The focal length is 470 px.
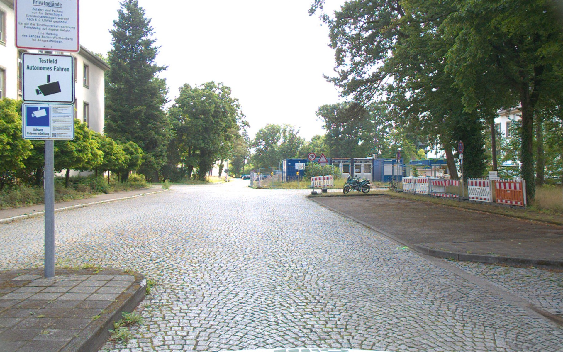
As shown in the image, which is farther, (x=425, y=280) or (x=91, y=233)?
(x=91, y=233)

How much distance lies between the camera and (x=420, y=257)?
9.54m

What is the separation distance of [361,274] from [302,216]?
10.5 meters

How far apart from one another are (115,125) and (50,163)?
2089 cm

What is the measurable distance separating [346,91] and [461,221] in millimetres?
20276

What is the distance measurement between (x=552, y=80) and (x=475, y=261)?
15.3 metres

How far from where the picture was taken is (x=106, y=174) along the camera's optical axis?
43.0 metres

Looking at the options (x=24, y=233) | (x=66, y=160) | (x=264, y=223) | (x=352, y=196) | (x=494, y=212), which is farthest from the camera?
(x=352, y=196)

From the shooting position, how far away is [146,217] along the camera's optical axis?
16.6 m

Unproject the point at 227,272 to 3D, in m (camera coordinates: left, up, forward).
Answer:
(0.91, -1.47, 7.33)

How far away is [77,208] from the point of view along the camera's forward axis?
75.7ft

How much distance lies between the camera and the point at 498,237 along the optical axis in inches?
465

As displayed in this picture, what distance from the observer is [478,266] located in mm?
8593

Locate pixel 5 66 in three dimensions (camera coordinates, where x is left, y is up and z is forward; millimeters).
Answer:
(17704, 6393, 29882)

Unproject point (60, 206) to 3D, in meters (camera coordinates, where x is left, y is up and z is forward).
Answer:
(11.20, -1.56, 23.53)

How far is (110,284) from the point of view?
5679 mm

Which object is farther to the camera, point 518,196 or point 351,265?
point 518,196

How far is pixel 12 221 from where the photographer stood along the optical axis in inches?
674

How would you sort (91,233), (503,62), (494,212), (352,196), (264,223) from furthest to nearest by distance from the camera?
(352,196), (503,62), (494,212), (264,223), (91,233)

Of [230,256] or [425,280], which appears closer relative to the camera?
[425,280]

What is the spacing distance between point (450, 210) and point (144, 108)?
31595 mm

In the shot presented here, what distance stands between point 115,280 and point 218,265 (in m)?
2.28

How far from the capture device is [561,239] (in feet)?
34.2
